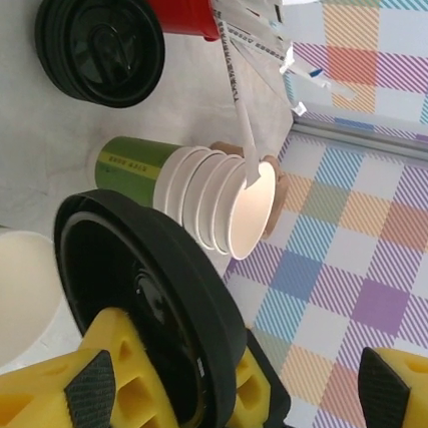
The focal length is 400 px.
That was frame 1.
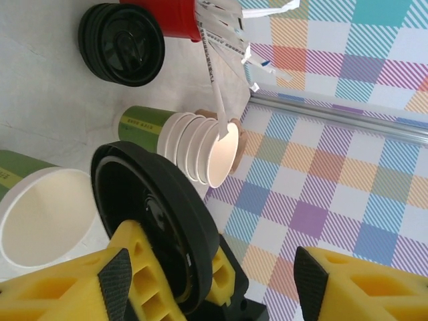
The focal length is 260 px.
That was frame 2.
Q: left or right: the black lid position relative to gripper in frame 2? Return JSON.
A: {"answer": "left"}
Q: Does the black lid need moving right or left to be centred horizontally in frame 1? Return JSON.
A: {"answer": "right"}
